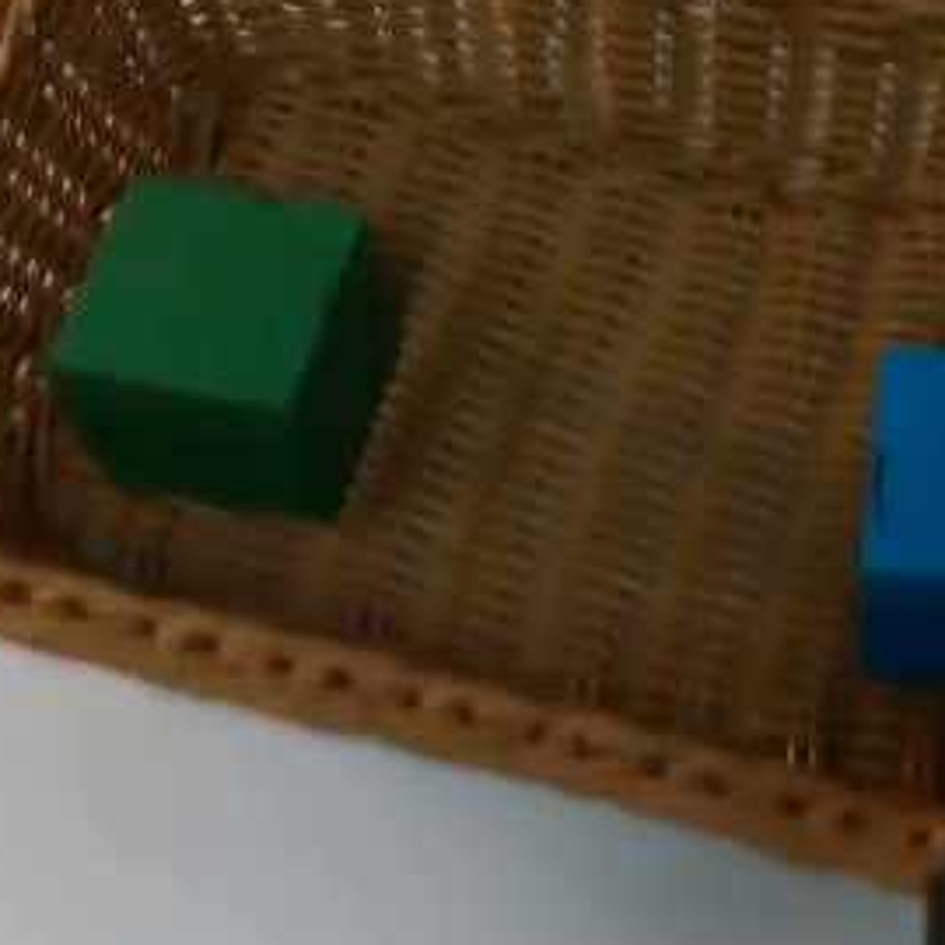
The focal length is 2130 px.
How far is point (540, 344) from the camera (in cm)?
47.6
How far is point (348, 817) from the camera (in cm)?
43.8
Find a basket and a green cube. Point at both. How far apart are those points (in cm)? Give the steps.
Basket: at (666, 169), depth ~ 49.8 cm
Green cube: at (222, 355), depth ~ 41.6 cm
Difference in the image plane ~ 9.4 cm
Depth difference = 49.8 - 41.6 = 8.2 cm
Distance = sqrt(difference in the image plane**2 + depth difference**2) = sqrt(9.4**2 + 8.2**2) = 12.5 cm
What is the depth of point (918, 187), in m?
0.485
